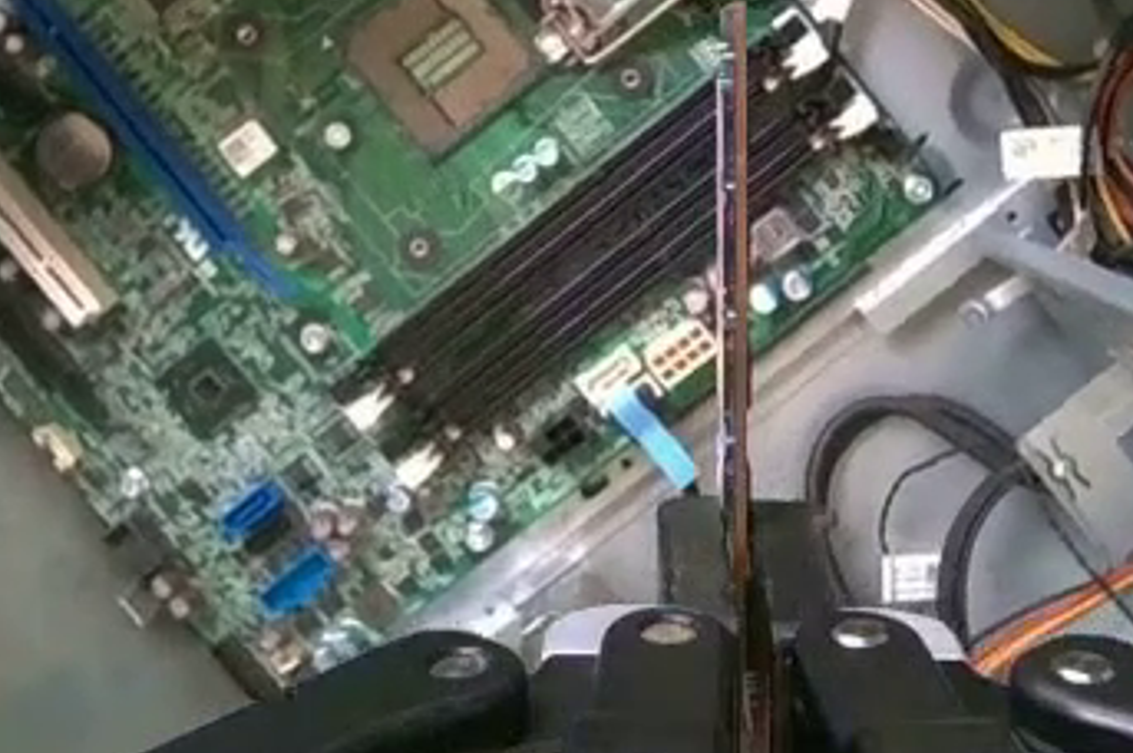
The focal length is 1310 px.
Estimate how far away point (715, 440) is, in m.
0.381
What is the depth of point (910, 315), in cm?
37.1
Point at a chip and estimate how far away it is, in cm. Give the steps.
Position in the image: (437, 54)
Edge pixels: (395, 4), (489, 114)
Span in the image = √((489 - 395)² + (114 - 4)²) = 145 px
True span ≈ 3.9 cm
Depth = focal length · true span / span in the image = 1310 · 3.9 / 145 = 35.2 cm
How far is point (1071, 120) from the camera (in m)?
0.364
